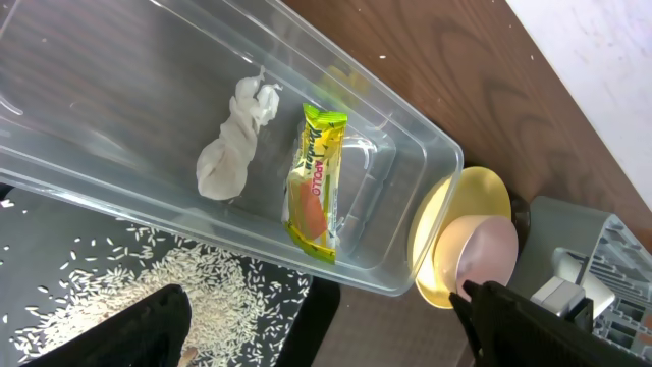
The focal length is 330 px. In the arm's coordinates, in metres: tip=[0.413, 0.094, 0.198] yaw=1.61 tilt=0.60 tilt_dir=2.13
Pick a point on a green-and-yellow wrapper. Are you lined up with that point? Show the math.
Green-and-yellow wrapper: pixel (313, 184)
Where the gripper would land if lowered straight down: (205, 193)
Offset right in the image ≈ 0.076 m
Offset up in the image ≈ 0.005 m
Image right, in the arm's axes = (cos(yaw), sin(yaw)) = (cos(1.61), sin(1.61)) = (-0.039, 0.999)
Image up, in the arm's axes = (-sin(yaw), cos(yaw)) = (-0.999, -0.039)
Move = offset right · image right + offset up · image up = 0.076 · (-0.039, 0.999) + 0.005 · (-0.999, -0.039) = (-0.008, 0.076) m
Goal = tip + move = (0.413, 0.094) + (-0.008, 0.076) = (0.405, 0.170) m
Distance to move = √((-0.008)² + 0.076²) = 0.076 m
Lined up (within 0.02 m)? 0.076 ≥ 0.02, so no
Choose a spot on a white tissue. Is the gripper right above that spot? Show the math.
White tissue: pixel (233, 148)
Where the gripper would land if lowered straight down: (205, 193)
Offset right in the image ≈ 0.022 m
Offset up in the image ≈ 0.033 m
Image right, in the arm's axes = (cos(yaw), sin(yaw)) = (cos(1.61), sin(1.61)) = (-0.039, 0.999)
Image up, in the arm's axes = (-sin(yaw), cos(yaw)) = (-0.999, -0.039)
Move = offset right · image right + offset up · image up = 0.022 · (-0.039, 0.999) + 0.033 · (-0.999, -0.039) = (-0.034, 0.021) m
Goal = tip + move = (0.413, 0.094) + (-0.034, 0.021) = (0.379, 0.115) m
Distance to move = √((-0.034)² + 0.021²) = 0.040 m
Lined up (within 0.02 m)? 0.040 ≥ 0.02, so no
